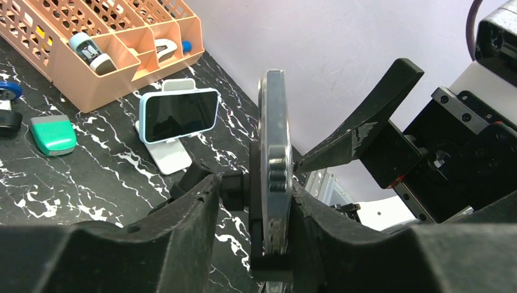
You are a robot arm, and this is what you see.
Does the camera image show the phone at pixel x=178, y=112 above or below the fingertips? above
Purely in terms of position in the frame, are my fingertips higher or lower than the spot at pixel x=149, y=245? higher
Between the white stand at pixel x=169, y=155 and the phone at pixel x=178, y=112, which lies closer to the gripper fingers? the phone
